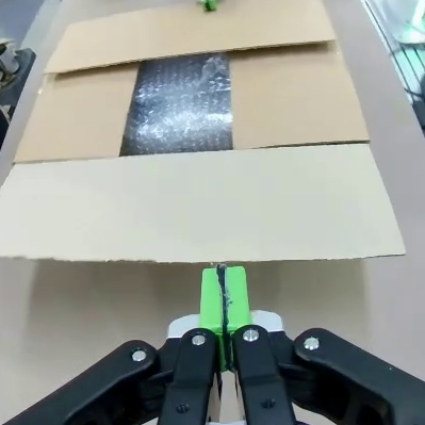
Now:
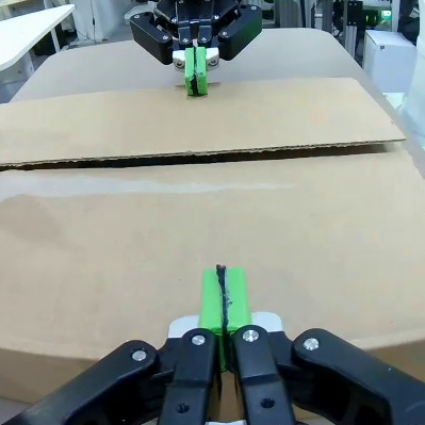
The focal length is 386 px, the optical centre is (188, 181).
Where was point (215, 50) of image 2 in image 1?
out of view
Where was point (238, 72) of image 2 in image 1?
out of view
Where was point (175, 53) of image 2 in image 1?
out of view
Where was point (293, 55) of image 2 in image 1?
out of view
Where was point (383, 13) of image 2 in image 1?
out of view
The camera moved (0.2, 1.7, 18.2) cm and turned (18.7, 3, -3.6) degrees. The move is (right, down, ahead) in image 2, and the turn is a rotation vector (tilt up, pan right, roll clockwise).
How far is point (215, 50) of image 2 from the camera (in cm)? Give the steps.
Same point in image 1: out of view, so can't triangulate
Depth by eye ≈ 31.4 cm
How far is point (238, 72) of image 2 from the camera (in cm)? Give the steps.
Same point in image 1: out of view, so can't triangulate
Depth by eye ≈ 58.7 cm
